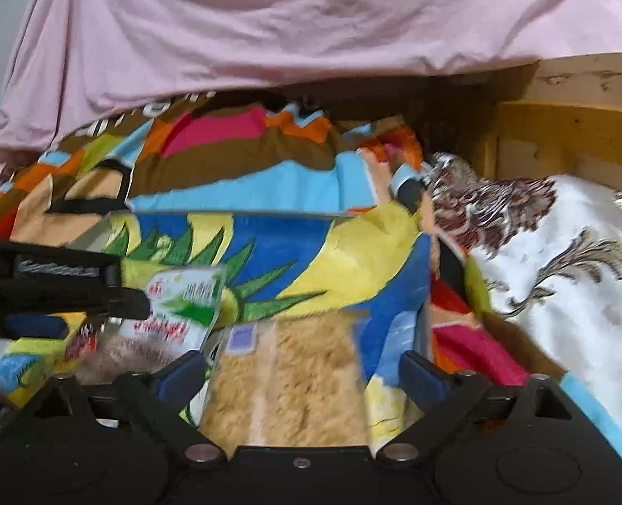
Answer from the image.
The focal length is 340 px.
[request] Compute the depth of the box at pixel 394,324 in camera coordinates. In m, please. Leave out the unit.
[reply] 0.199
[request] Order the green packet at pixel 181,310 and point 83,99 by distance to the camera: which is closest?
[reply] green packet at pixel 181,310
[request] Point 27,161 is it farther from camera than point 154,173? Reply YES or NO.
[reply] YES
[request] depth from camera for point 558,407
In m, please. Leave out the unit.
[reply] 0.065
